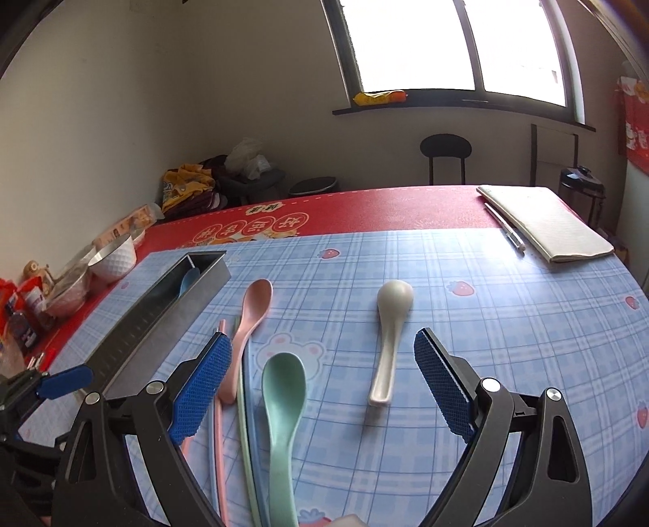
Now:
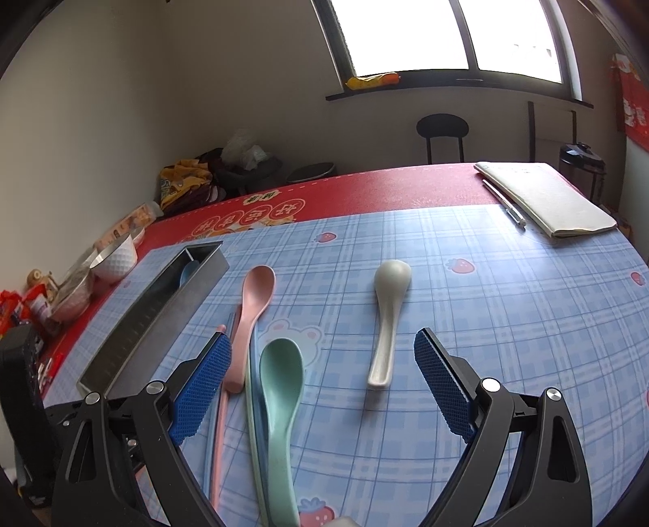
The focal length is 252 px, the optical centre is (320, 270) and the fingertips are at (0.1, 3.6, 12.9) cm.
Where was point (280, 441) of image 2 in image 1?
[282, 453]
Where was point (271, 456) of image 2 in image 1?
[273, 467]
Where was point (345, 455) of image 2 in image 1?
[345, 468]
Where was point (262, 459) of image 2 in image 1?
[256, 469]
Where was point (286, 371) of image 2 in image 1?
[289, 385]
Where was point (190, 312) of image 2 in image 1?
[190, 319]
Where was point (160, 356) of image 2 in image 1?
[158, 362]
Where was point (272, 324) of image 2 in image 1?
[274, 338]
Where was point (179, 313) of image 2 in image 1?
[179, 320]
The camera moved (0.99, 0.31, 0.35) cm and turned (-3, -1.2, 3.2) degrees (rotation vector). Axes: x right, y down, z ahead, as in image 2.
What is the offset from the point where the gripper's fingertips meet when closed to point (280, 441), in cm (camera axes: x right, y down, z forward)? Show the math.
Same point in image 1: (282, 453)
Lens distortion: too large to triangulate
Depth by eye: about 13.0 cm
Right of the camera: about -2.5 cm
Down from the camera: about 10.8 cm
Offset = (right, down, depth) - fingertips = (-2.5, 10.8, 13.0) - (0.1, 3.6, 12.9) = (-2.6, 7.2, 0.1) cm
Between the fingers? no
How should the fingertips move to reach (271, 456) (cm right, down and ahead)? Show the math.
Same point in image 1: (273, 467)
Lens distortion: too large to triangulate
Depth by eye: about 12.1 cm
Right of the camera: about -2.9 cm
Down from the camera: about 11.4 cm
Offset = (right, down, depth) - fingertips = (-2.9, 11.4, 12.1) - (0.1, 3.6, 12.9) = (-3.0, 7.8, -0.8) cm
Between the fingers? no
